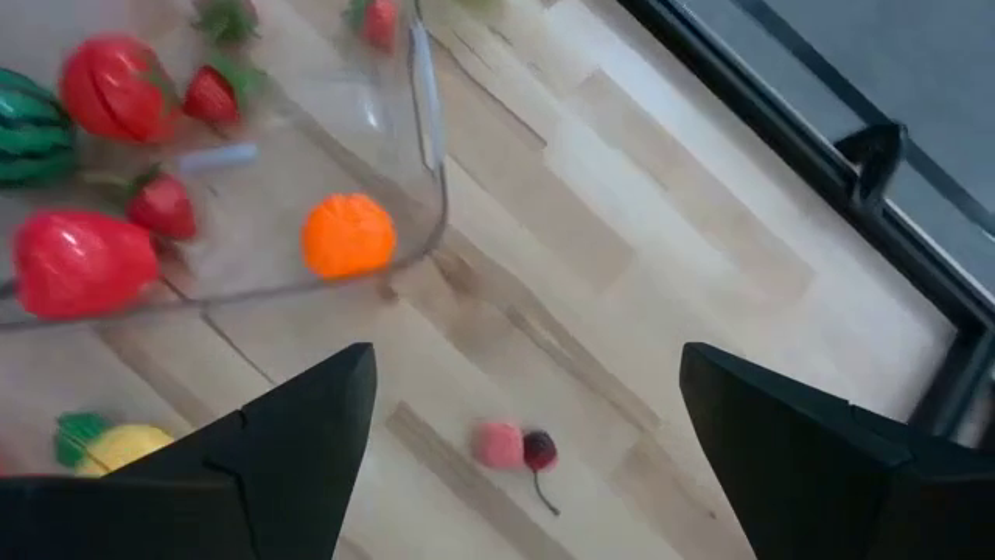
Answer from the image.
Prompt: The small round orange fruit at column 347, row 234 — how wide is it in reality? Answer in a sentence.
Response: My estimate is 50 mm.

Prompt: Checking: how far is the striped dark green watermelon at column 36, row 123 from my camera right now? Tell me briefly.
Response: Depth: 248 mm.

